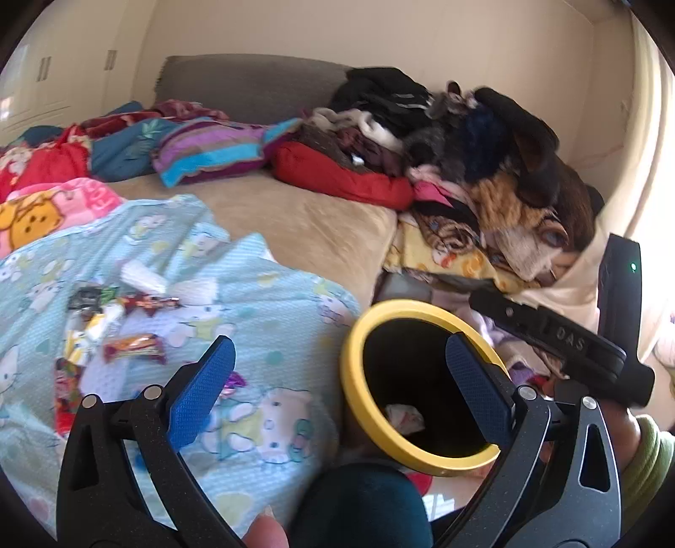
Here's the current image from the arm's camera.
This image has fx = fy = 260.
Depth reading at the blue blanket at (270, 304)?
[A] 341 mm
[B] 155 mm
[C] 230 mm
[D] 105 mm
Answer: [A]
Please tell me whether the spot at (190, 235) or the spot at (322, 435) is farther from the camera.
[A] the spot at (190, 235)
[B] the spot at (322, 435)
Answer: [A]
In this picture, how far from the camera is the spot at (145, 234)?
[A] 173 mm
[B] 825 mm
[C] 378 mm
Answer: [C]
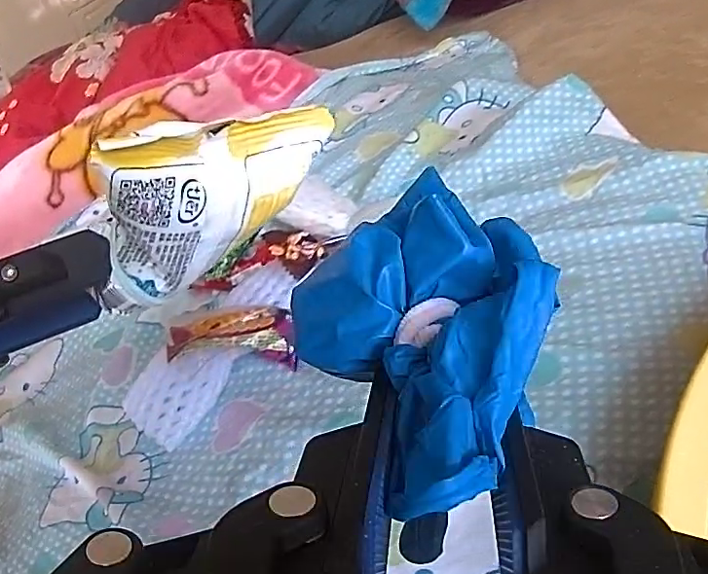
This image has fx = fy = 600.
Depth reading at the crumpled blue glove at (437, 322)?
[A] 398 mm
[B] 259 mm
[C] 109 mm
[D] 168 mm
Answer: [C]
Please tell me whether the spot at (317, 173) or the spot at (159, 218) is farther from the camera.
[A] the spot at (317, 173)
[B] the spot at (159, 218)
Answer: [A]
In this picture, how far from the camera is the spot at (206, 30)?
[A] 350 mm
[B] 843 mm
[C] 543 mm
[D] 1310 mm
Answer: [B]
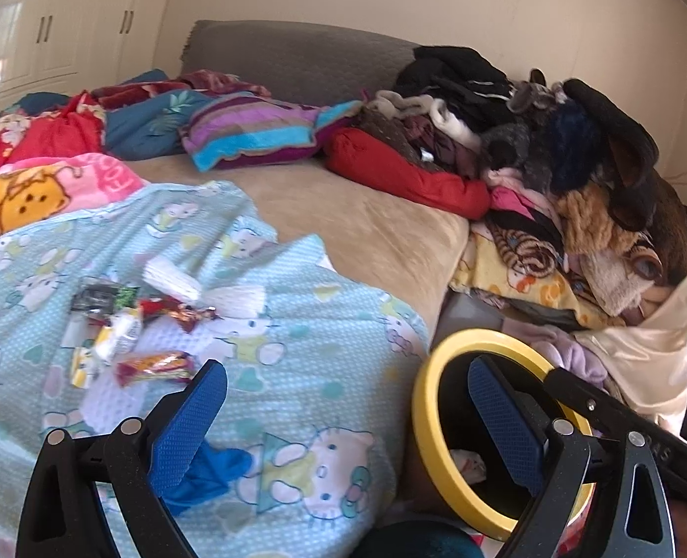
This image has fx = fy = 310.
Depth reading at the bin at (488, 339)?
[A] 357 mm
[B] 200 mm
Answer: [A]
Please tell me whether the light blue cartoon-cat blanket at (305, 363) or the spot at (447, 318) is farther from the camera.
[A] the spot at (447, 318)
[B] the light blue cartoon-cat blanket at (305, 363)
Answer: [A]
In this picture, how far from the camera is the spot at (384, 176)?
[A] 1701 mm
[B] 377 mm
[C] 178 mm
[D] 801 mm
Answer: [D]
